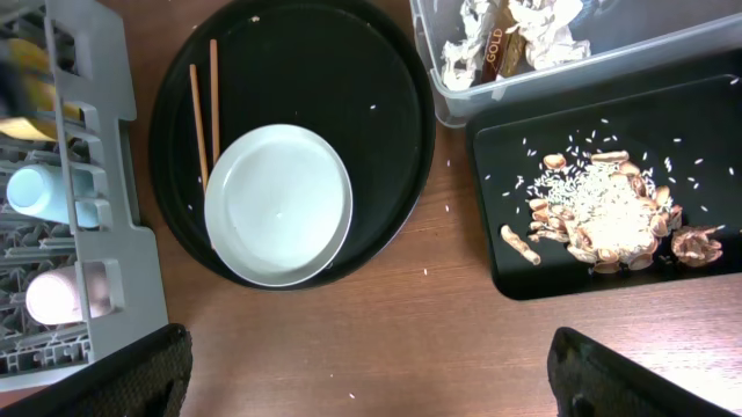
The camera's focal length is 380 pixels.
need to line the fingers up with the plate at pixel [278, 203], which way, left or right?
[A] left [B] right
[A] left
My fingers vs the black tray at pixel [509, 266]: how far apart, left to right?
[A] 146 mm to the right [B] 146 mm to the left
[A] 146 mm to the right
What is the depth gap between the gripper fingertips and the plate, along the approach direction only?
[A] 118 mm [B] 200 mm [C] 339 mm [D] 70 mm
[C] 339 mm
Work out how far left or right the food scraps is from the claw.
[A] 232 mm to the left [B] 232 mm to the right
[B] 232 mm to the right
What direction, left or right, puts the gripper in line with the gold wrapper?
[A] right [B] left
[A] right
How should the TCP move, along its own three axes, to reach the tub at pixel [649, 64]?
[A] 267 mm to the right, 48 mm up and 311 mm forward [B] 267 mm to the left, 48 mm down and 311 mm forward [C] 267 mm to the right, 48 mm down and 311 mm forward [D] 267 mm to the left, 48 mm up and 311 mm forward
[A] 267 mm to the right, 48 mm up and 311 mm forward
Need to know: does aligning with the round tray at pixel [383, 104] require a leftward move of the jaws?
[A] No [B] Yes
[A] No
Forward gap along the gripper's axis between gripper tips and the food scraps?
[A] 86 mm [B] 471 mm [C] 151 mm [D] 267 mm
[D] 267 mm
